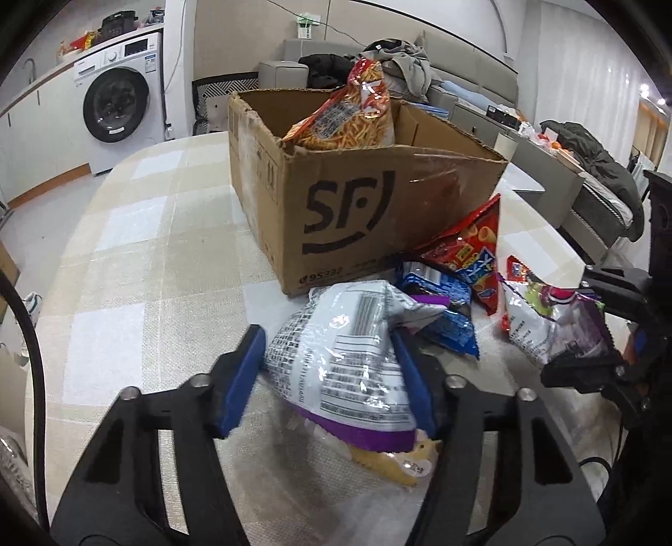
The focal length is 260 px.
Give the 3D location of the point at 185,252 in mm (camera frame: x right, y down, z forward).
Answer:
(-117, -10, 188)

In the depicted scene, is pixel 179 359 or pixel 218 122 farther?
pixel 218 122

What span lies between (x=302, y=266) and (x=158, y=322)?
0.103 meters

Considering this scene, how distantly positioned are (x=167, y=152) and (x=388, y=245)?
391 mm

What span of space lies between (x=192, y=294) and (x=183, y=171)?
8.58 inches

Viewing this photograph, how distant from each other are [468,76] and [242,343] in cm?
338.6

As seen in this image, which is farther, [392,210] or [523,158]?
[523,158]

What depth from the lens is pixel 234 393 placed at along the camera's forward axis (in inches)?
2.88

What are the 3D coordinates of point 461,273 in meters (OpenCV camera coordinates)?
(0.096, 0.007, 0.168)

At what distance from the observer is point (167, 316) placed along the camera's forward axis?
0.472 ft

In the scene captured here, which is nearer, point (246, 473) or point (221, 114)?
point (246, 473)

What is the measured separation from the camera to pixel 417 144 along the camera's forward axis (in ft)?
0.860

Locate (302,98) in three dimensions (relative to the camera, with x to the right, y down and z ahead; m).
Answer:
(-0.024, -0.156, 0.207)

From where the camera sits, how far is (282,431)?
107 millimetres

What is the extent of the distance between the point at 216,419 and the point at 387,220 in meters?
0.133

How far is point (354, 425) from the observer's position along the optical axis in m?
0.080

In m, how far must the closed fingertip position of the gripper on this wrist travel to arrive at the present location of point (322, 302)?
0.022

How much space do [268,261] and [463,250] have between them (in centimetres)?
14.4

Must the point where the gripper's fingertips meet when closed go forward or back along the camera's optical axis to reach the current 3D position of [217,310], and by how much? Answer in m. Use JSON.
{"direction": "forward", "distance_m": 0.024}

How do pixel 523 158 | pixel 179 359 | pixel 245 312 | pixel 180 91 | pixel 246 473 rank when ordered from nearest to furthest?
pixel 246 473, pixel 179 359, pixel 245 312, pixel 523 158, pixel 180 91

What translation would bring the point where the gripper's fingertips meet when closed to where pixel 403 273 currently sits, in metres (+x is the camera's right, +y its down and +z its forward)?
(0.052, -0.029, 0.042)

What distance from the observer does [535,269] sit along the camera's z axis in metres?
0.226

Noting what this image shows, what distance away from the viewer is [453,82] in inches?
79.69

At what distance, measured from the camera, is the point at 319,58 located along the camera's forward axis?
3.904ft

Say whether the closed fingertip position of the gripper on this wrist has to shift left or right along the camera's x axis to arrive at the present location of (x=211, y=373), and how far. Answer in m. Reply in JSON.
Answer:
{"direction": "left", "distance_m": 0.041}

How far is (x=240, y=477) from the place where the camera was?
0.085 metres

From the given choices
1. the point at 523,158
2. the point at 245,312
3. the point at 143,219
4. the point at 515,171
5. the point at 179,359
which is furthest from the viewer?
the point at 523,158
